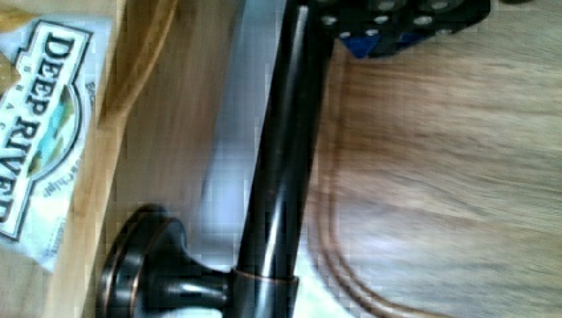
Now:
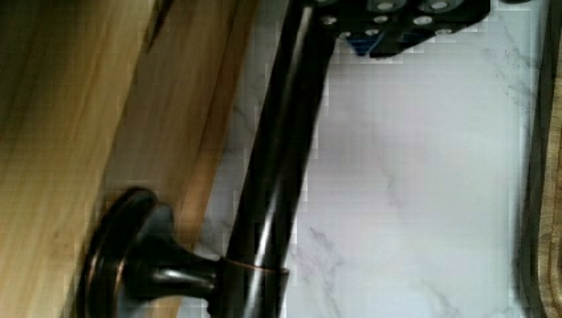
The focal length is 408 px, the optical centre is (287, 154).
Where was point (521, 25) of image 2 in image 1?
out of view
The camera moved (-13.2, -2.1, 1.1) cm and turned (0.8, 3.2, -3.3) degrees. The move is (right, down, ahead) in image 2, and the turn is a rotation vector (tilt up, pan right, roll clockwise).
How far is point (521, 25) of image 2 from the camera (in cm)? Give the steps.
Same point in image 1: out of view, so can't triangulate
Depth by eye ≈ 24.6 cm
